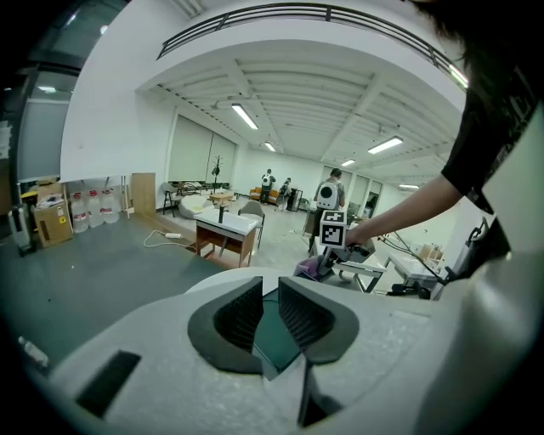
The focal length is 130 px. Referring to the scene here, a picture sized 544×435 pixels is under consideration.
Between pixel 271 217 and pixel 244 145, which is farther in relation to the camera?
pixel 244 145

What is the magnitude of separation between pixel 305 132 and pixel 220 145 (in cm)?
306.6

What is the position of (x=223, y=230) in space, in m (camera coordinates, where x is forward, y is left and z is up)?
(1.179, 0.472, -0.154)

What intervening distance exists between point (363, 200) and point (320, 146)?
8.761 ft

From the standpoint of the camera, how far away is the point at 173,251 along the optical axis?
3.974 feet

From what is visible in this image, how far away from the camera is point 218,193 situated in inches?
171.04

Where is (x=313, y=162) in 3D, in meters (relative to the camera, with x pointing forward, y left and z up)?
(4.546, -1.513, 1.971)

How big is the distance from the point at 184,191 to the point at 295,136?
11.887ft

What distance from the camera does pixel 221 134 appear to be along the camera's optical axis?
3.930 meters

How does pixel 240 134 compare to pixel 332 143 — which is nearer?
pixel 332 143

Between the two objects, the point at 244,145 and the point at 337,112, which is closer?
the point at 337,112

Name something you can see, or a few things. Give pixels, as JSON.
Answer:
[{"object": "box", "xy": [274, 336]}]

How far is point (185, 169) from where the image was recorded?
10.344 feet

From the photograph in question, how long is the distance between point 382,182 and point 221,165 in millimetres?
6345

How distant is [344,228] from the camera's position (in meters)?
0.277

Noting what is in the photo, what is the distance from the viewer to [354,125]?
2125mm

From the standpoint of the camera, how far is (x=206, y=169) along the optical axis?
4.026m

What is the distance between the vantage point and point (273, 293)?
10.83 inches
